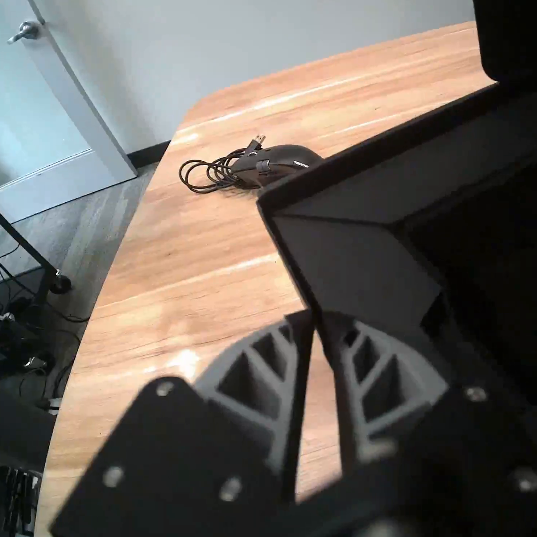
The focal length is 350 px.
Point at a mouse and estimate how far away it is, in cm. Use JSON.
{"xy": [260, 168], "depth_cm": 38.7}
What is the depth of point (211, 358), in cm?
28.3
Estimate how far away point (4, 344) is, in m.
1.066
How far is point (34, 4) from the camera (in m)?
1.413
